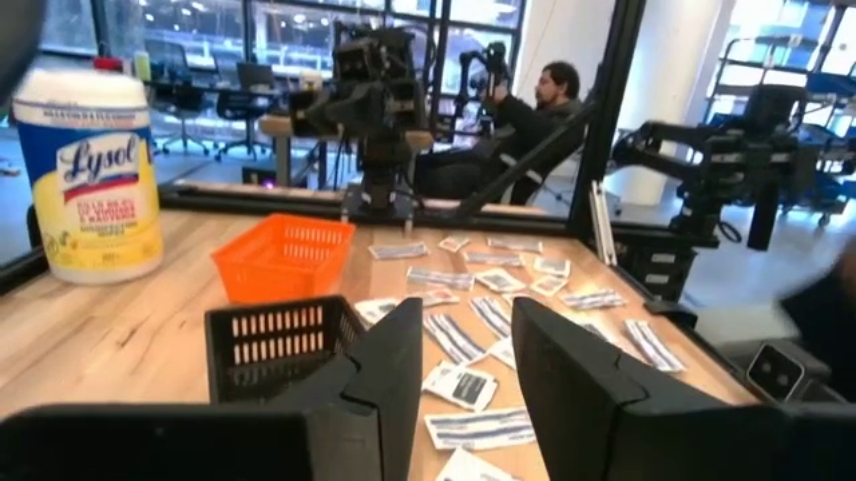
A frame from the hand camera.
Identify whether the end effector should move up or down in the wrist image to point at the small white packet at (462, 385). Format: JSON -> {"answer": "down"}
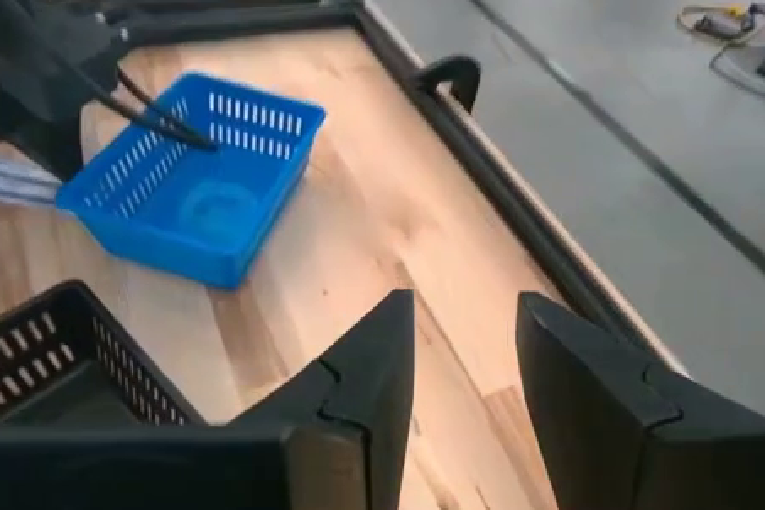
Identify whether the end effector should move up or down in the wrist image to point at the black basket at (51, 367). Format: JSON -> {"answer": "down"}
